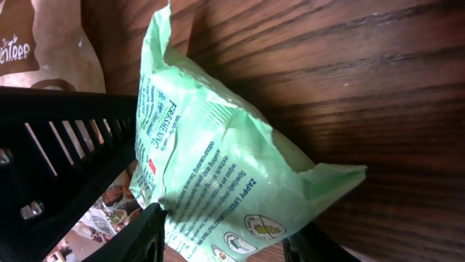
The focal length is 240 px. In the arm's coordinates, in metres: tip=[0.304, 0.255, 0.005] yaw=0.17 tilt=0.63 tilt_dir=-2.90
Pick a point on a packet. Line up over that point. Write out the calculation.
Packet: at (240, 185)
Going straight down, the gripper lands at: (229, 216)
Gap right in the image ~ 0.011 m
Gap up in the image ~ 0.030 m
Image right, in the arm's axes = (cos(yaw), sin(yaw)) = (cos(0.17), sin(0.17)) = (0.986, 0.169)
Image up, in the arm's axes = (-sin(yaw), cos(yaw)) = (-0.169, 0.986)
Move = gap right * image right + gap up * image up = 0.011 * (0.986, 0.169) + 0.030 * (-0.169, 0.986) = (0.006, 0.031) m
Target = tip + move = (0.304, 0.255) + (0.006, 0.031) = (0.310, 0.286) m
Distance to move = sqrt(0.006**2 + 0.031**2) = 0.032 m
Lined up already (within 0.02 m)? 0.032 >= 0.02, so no
